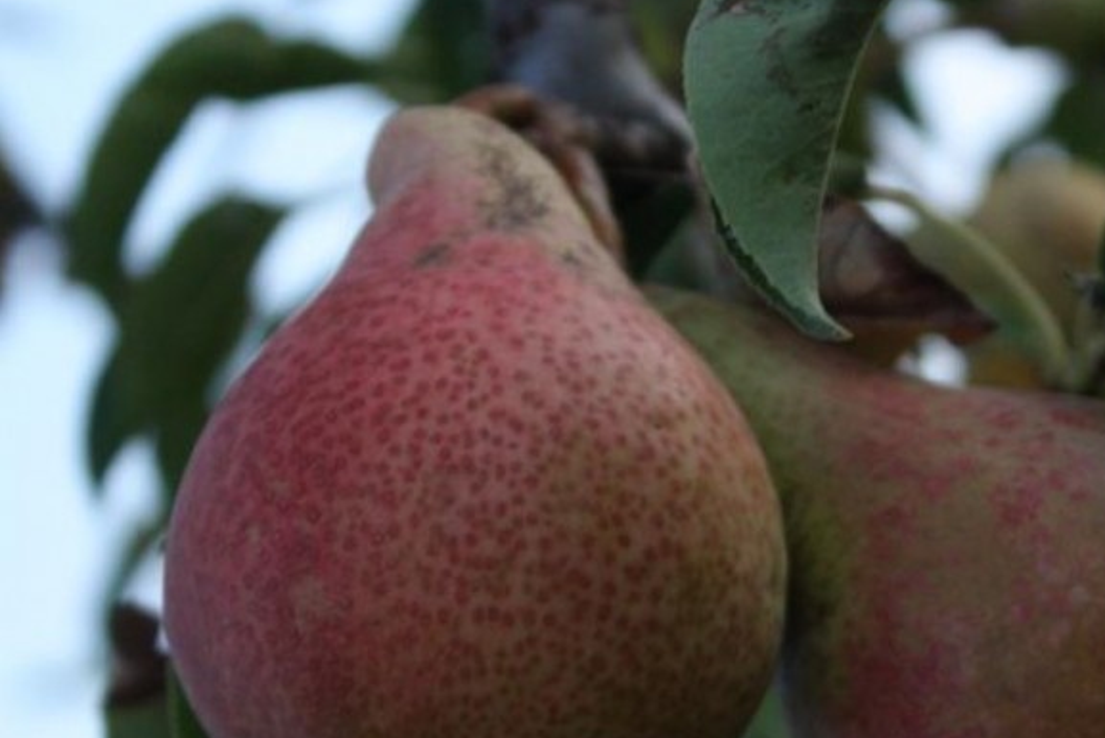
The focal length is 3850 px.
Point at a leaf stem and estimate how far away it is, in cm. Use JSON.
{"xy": [1000, 275], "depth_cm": 49.0}
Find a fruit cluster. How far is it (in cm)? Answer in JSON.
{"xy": [730, 539], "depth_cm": 41.0}
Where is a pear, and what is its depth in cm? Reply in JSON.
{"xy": [475, 528], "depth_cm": 39.3}
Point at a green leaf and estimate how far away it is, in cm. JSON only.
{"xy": [818, 27], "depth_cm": 39.3}
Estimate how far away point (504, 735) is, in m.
0.396
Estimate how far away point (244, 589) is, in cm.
40.0
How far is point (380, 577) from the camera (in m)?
0.392
